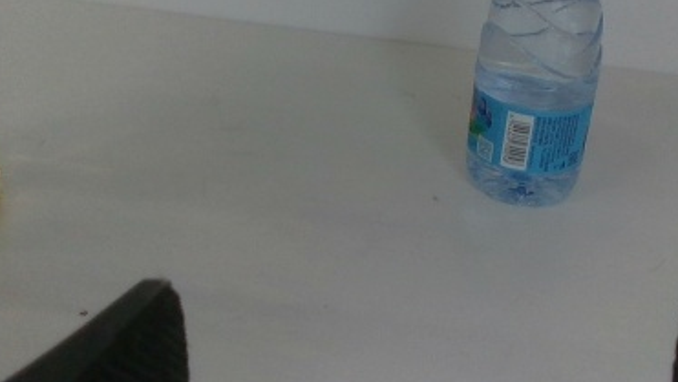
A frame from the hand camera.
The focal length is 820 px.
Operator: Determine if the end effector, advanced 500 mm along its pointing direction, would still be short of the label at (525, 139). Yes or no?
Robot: No.
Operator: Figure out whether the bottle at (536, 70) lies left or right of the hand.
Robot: From what I can see, right.
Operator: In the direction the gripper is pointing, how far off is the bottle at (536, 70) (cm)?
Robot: That'd be 30.6 cm.
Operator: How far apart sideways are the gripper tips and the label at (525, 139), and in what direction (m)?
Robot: I'd say 0.065 m to the right.
